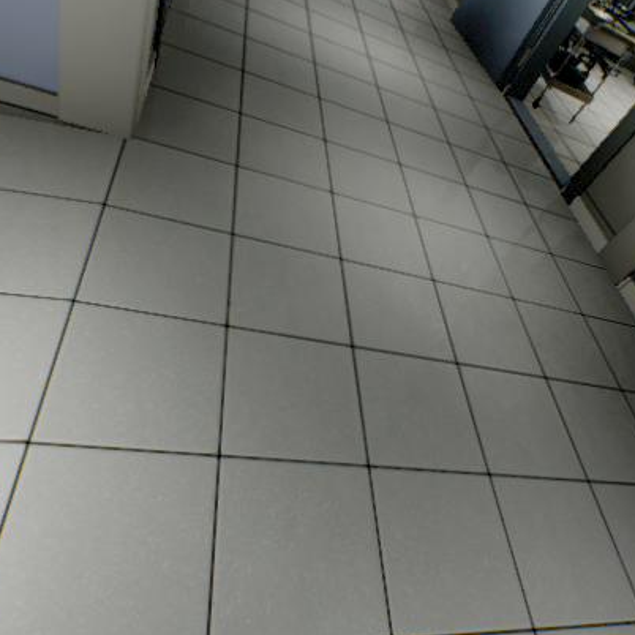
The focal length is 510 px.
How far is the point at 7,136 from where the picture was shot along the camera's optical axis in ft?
7.08

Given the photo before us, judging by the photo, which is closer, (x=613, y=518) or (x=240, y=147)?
(x=613, y=518)

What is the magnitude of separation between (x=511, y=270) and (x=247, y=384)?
1.79 metres

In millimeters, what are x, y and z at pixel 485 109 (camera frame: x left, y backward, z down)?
(-1488, -4323, -1829)

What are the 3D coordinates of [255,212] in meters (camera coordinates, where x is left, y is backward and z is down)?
(0.28, -2.33, -0.48)

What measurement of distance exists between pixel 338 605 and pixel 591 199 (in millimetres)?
3288

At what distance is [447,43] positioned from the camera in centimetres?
515

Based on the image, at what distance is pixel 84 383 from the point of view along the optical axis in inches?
61.5

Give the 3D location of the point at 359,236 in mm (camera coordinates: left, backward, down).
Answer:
(-215, -2503, -407)

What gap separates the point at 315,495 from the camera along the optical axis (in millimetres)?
1581

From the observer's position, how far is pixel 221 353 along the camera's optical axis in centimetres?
179

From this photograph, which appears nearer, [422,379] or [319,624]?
[319,624]

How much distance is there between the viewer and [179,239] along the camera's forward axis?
206 cm

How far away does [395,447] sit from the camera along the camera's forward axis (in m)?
1.79

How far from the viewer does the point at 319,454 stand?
1676 millimetres

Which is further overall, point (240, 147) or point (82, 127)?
point (240, 147)

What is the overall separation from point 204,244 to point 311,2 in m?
3.37

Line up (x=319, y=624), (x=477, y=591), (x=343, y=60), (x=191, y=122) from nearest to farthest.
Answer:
(x=319, y=624), (x=477, y=591), (x=191, y=122), (x=343, y=60)

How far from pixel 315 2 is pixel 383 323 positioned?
141 inches

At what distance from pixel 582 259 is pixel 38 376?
311 centimetres

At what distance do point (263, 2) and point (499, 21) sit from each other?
94.1 inches

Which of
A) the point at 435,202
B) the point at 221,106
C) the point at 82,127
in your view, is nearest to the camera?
the point at 82,127

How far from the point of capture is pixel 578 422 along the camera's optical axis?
87.1 inches
